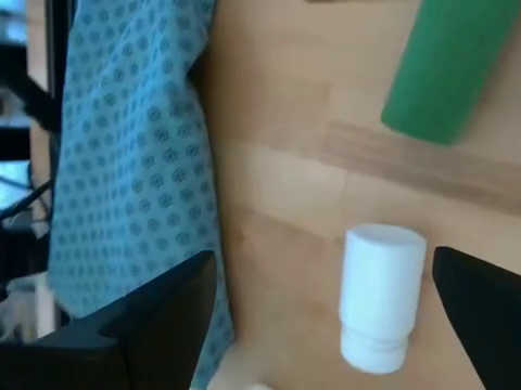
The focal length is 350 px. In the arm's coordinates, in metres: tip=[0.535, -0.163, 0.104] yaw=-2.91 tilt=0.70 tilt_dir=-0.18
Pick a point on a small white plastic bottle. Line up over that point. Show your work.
Small white plastic bottle: pixel (380, 293)
Going straight down, the gripper lands at: (419, 222)
Gap right in the image ≈ -0.006 m
Gap up in the image ≈ -0.028 m
Image right, in the arm's axes = (cos(yaw), sin(yaw)) = (cos(-2.91), sin(-2.91)) = (-0.973, -0.230)
Image up, in the arm's axes = (-sin(yaw), cos(yaw)) = (0.230, -0.973)
Move = gap right × image right + gap up × image up = -0.006 × (-0.973, -0.230) + (-0.028) × (0.230, -0.973) = (-0.001, 0.029) m
New position = tip + move = (0.535, -0.163) + (-0.001, 0.029) = (0.534, -0.134) m
Distance to move = √((-0.001)² + 0.029²) = 0.029 m
Already lined up (within 0.02 m)? 0.029 ≥ 0.02, so no
